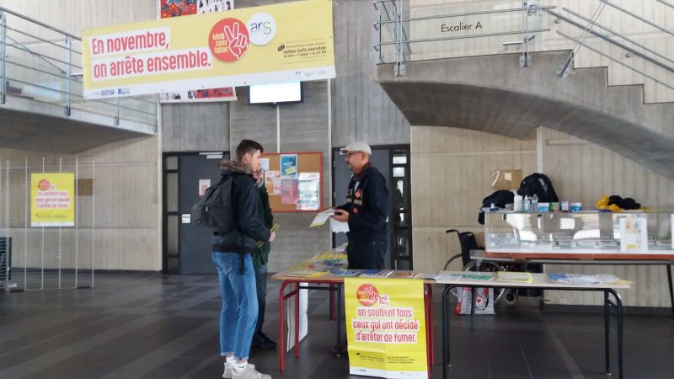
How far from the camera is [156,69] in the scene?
5.35 m

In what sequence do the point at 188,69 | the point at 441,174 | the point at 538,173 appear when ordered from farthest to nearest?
1. the point at 441,174
2. the point at 538,173
3. the point at 188,69

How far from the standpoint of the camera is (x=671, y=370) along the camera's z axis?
13.9 ft

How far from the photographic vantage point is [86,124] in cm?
821

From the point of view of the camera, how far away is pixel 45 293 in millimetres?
7938

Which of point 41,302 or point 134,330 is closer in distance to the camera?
point 134,330

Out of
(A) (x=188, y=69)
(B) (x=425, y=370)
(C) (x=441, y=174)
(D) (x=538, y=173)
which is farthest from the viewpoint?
(C) (x=441, y=174)

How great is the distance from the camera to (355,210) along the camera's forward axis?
14.7ft

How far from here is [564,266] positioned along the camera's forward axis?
637 centimetres

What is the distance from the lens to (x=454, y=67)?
515cm

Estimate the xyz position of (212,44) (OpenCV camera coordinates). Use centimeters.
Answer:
(-126, -147, 516)

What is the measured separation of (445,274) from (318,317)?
8.00 ft

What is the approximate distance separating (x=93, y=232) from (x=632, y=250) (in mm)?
9083

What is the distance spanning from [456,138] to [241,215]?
199 inches

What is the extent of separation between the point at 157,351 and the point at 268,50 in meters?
3.08

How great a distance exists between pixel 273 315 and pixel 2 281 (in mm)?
4983

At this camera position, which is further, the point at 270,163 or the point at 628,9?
the point at 270,163

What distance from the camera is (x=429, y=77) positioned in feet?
17.0

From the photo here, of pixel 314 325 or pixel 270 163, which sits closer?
pixel 314 325

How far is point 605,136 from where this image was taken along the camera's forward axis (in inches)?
227

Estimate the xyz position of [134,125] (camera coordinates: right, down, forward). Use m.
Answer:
(-3.63, -1.14, 9.13)

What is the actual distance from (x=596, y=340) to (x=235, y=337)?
3581 mm

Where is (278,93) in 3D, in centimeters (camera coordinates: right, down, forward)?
(-103, -168, 897)
